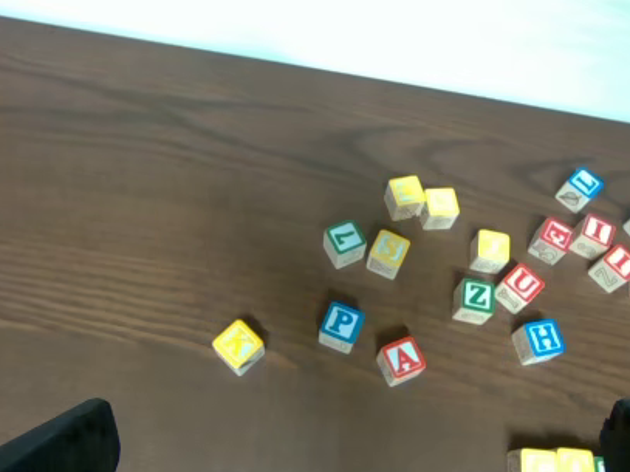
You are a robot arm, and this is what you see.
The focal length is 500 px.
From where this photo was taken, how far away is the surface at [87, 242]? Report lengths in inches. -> 19.1 inches, roughly.
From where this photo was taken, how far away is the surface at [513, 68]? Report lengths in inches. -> 21.7 inches, roughly.
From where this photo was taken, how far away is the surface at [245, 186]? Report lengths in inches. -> 20.4 inches, roughly.
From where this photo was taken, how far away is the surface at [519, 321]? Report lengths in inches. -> 18.1 inches, roughly.
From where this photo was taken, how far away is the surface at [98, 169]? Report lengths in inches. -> 20.6 inches, roughly.
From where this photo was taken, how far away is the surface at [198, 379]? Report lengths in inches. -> 16.8 inches, roughly.
